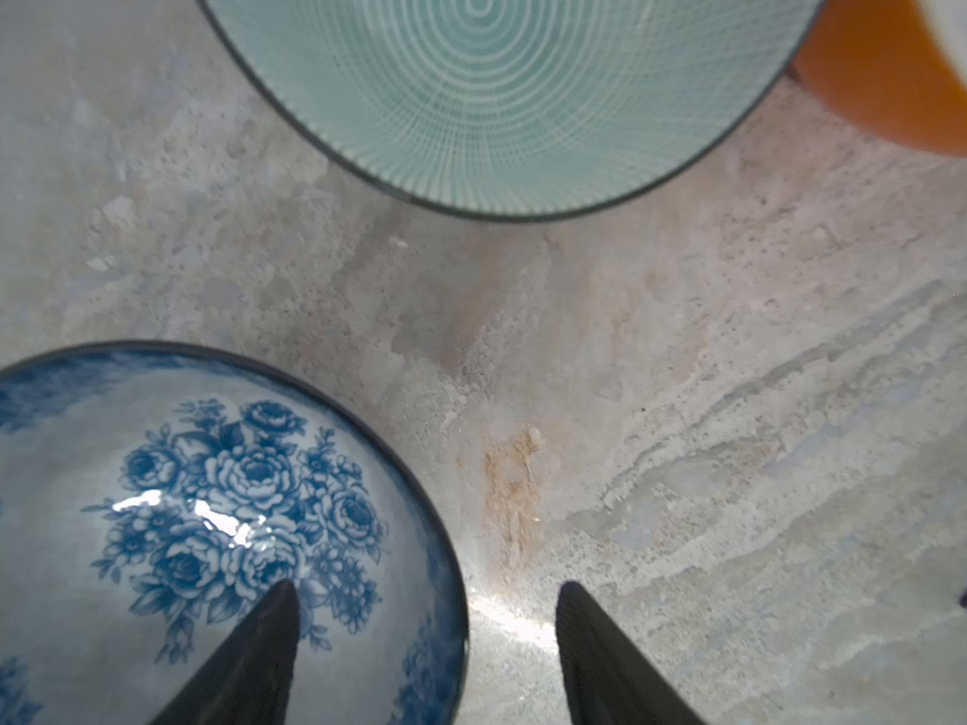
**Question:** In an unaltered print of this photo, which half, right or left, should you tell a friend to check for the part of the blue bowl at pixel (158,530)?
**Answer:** left

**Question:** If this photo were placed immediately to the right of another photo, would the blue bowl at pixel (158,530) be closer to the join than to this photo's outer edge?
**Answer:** yes

